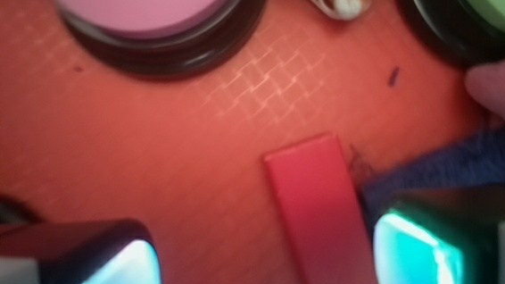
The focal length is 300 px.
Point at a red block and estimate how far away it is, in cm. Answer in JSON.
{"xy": [323, 246], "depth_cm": 10.8}
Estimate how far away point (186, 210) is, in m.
0.120
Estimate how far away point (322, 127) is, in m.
0.125
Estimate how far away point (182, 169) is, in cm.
12.0
